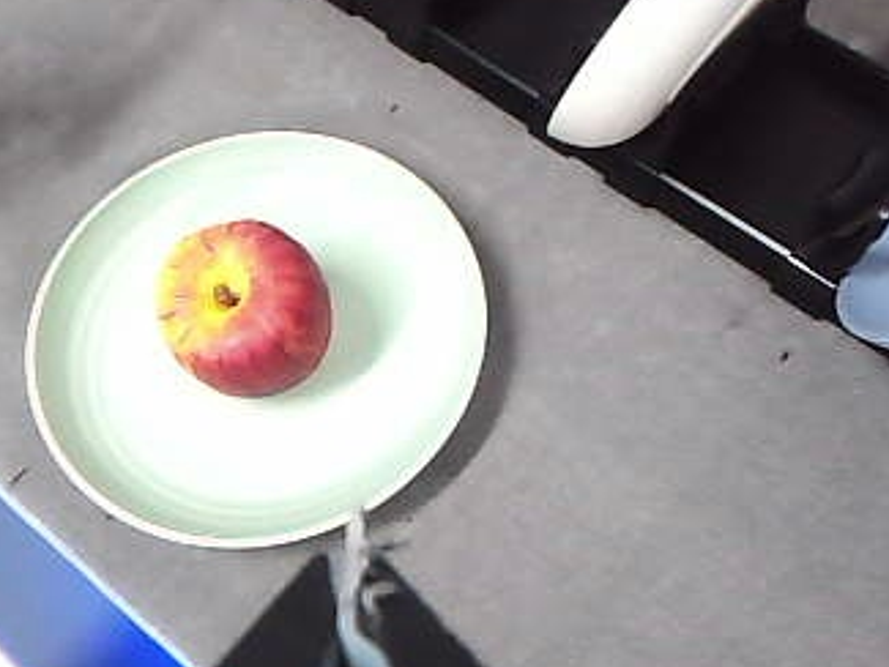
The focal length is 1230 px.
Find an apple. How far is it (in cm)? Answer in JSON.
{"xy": [247, 312], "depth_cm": 47.8}
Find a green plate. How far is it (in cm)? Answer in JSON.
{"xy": [198, 463], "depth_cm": 51.6}
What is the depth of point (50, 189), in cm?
59.5
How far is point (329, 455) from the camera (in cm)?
51.0
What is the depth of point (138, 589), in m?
0.502
